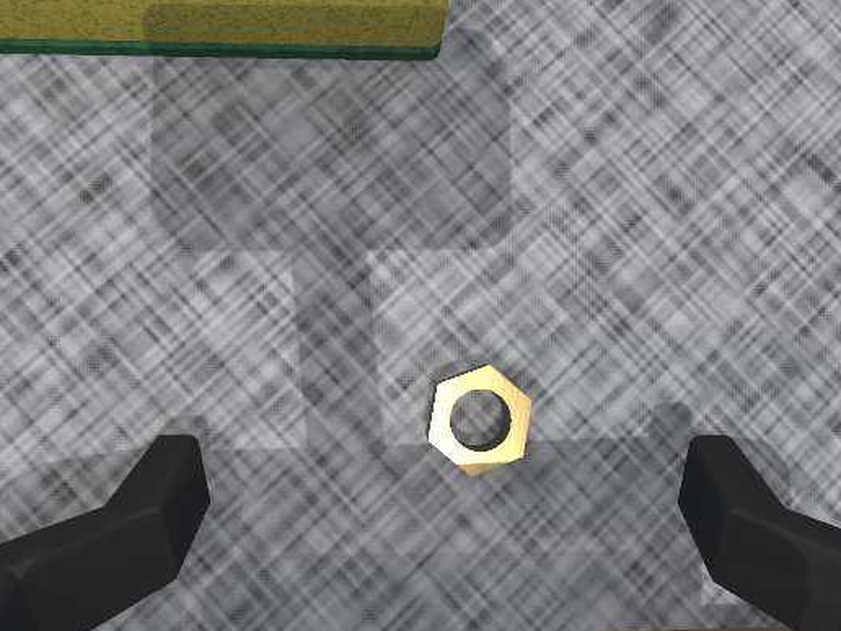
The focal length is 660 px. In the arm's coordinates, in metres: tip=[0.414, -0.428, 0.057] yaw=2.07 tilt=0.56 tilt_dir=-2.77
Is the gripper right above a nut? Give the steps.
Nut: at (509, 428)
Where the gripper would land: (440, 464)
Error right in the picture ≈ 0.014 m
Error up in the picture ≈ 0.008 m
Picture right, in the arm's axes = (cos(yaw), sin(yaw)) = (cos(2.07), sin(2.07)) = (-0.479, 0.878)
Picture up, in the arm's axes = (-sin(yaw), cos(yaw)) = (-0.878, -0.479)
Move = error right * picture right + error up * picture up = 0.014 * (-0.479, 0.878) + 0.008 * (-0.878, -0.479) = (-0.014, 0.008) m
Goal = tip + move = (0.414, -0.428) + (-0.014, 0.008) = (0.400, -0.420) m
Distance to move = sqrt((-0.014)^2 + 0.008^2) = 0.016 m
Lined up (within 0.02 m)? 0.016 < 0.02, so yes
